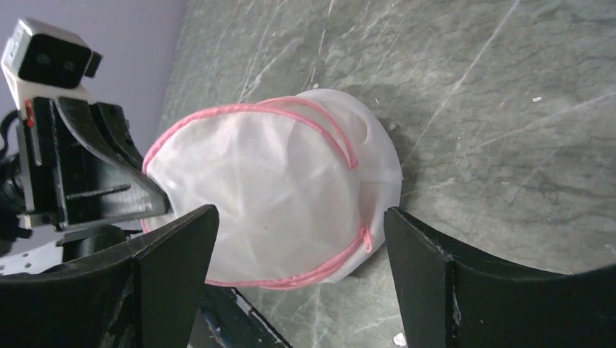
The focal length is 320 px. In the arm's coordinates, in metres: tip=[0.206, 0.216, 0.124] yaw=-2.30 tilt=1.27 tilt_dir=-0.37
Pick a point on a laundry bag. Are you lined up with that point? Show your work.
Laundry bag: pixel (288, 159)
Spot straight below the gripper: (426, 224)
Gap right in the picture ≈ -0.034 m
Gap up in the picture ≈ 0.037 m
Picture right, in the arm's axes = (cos(yaw), sin(yaw)) = (cos(-2.30), sin(-2.30)) = (-0.666, -0.746)
Picture up, in the arm's axes = (-sin(yaw), cos(yaw)) = (0.746, -0.666)
Move = gap right × picture right + gap up × picture up = -0.034 × (-0.666, -0.746) + 0.037 × (0.746, -0.666) = (0.050, 0.001) m
New position = tip + move = (0.206, 0.216) + (0.050, 0.001) = (0.256, 0.217) m
Distance to move = √(0.050² + 0.001²) = 0.050 m
Lined up (within 0.02 m)? 0.050 ≥ 0.02, so no
